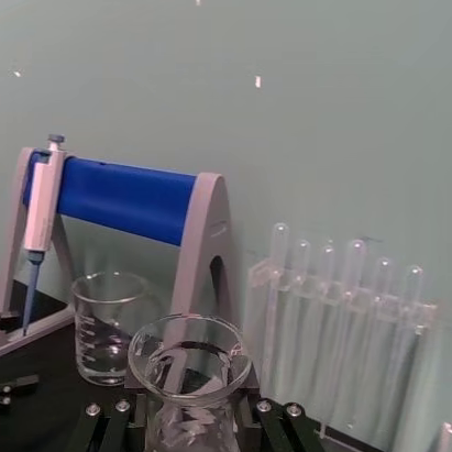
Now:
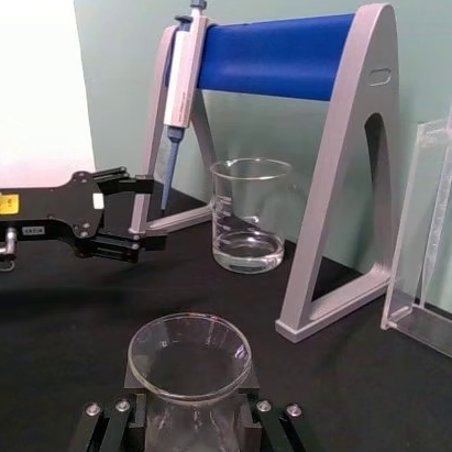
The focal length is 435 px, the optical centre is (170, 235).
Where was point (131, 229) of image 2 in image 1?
out of view
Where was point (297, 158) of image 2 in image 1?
[154, 274]
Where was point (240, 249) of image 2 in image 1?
[103, 359]
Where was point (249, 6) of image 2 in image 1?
[101, 133]
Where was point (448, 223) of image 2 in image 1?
[276, 336]
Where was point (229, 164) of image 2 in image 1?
[88, 278]
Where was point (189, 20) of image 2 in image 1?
[48, 154]
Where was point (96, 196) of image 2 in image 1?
out of view
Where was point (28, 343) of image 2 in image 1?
out of view
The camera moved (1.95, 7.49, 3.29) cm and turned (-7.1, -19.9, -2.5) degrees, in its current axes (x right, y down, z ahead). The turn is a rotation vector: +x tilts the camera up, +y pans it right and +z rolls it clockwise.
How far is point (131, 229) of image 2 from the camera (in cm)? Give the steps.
Same point in image 1: out of view, so can't triangulate
Depth by eye ≈ 61.0 cm
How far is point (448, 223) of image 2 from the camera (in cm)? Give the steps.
Same point in image 1: (276, 336)
Lens distortion: small
Corrected for the turn = (276, 336) rotated by (7.1, 19.9, 2.5) degrees = (450, 300)
Parallax in y = 300 - 223 = 77 px
Pixels from centre = 300 - 235 = 65 px
Depth = (focal length × move down - pixels from centre × move ahead) / parallax = (435 × 7.49 - 65 × 3.29) / 77 = (3258.15 - 213.85) / 77 = 3044.3 / 77 = 39.5 cm
